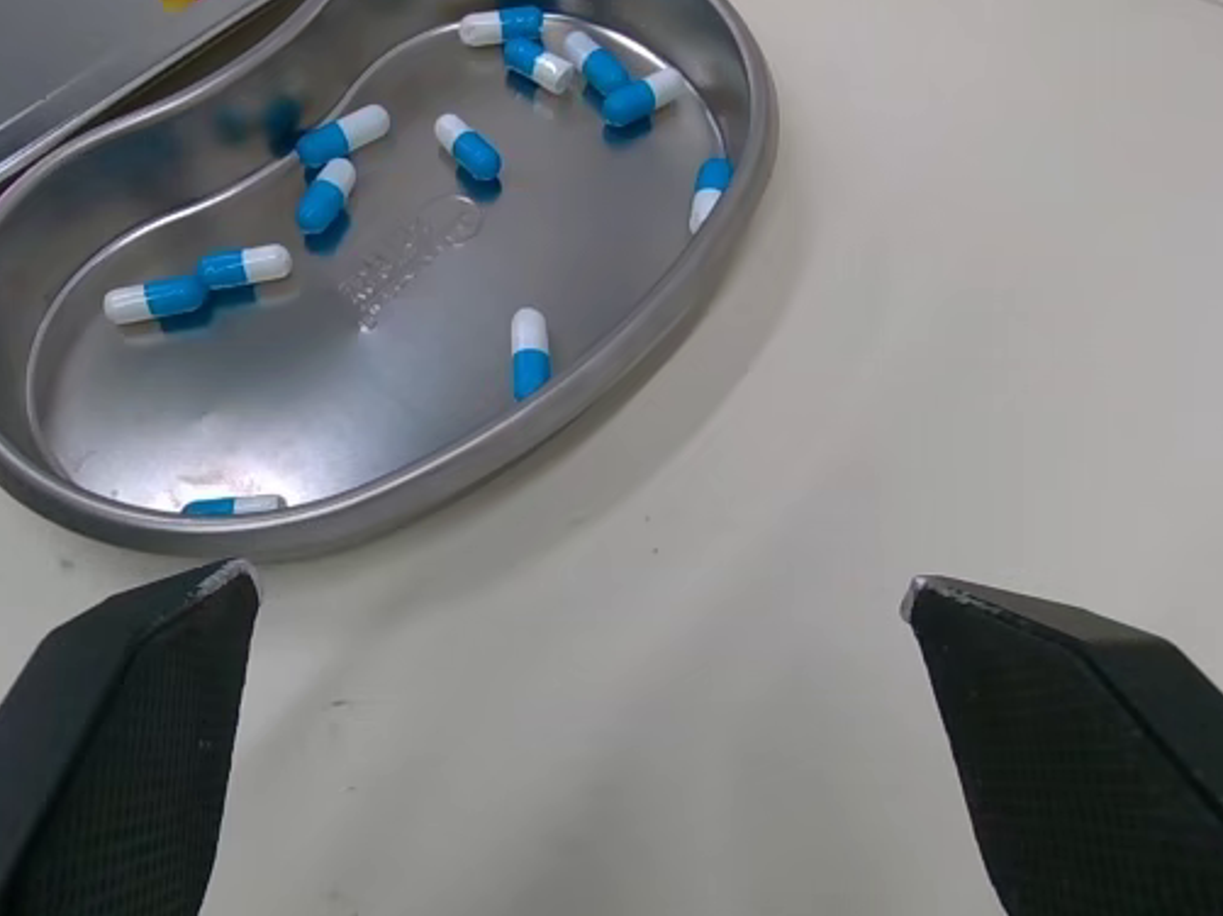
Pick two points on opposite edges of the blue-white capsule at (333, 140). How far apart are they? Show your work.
Physical size ≈ 2.2 cm
Edges: (301, 155), (388, 117)
Size in the image = √((388 - 301)² + (155 - 117)²) = 95 px
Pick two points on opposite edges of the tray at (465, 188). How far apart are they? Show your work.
Physical size ≈ 17.5 cm
Edges: (7, 486), (735, 14)
Size in the image = √((735 - 7)² + (486 - 14)²) = 868 px
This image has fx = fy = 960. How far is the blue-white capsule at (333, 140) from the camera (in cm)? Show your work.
Distance from the camera = focal length × physical size / size in the image = 960 × 2.2 / 95 = 22.2 cm
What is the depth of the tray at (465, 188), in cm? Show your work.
Distance from the camera = focal length × physical size / size in the image = 960 × 17.5 / 868 = 19.4 cm
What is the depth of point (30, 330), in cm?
19.4
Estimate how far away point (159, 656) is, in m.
0.07
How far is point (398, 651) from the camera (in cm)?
16.9
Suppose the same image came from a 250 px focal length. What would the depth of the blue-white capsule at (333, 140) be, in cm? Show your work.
Distance from the camera = focal length × physical size / size in the image = 250 × 2.2 / 95 = 5.8 cm
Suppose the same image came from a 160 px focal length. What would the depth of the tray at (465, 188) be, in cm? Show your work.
Distance from the camera = focal length × physical size / size in the image = 160 × 17.5 / 868 = 3.2 cm
